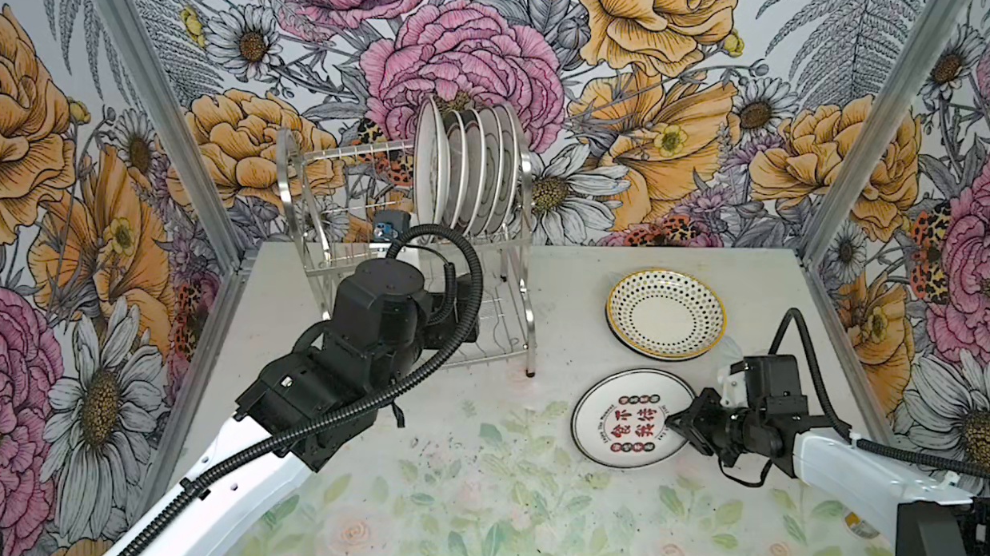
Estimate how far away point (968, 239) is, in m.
0.869
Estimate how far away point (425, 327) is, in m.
0.597
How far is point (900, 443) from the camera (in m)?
1.017
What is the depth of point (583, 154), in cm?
110.7
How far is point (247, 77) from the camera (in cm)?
98.8
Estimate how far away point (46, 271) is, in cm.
76.1
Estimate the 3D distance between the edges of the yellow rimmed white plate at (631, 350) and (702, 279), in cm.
20.5
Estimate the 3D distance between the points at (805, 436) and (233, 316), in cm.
98.1
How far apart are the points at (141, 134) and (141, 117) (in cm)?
2.8
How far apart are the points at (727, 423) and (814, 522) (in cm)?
25.2
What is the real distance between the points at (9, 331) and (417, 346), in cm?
50.9
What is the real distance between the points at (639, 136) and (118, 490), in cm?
101.4
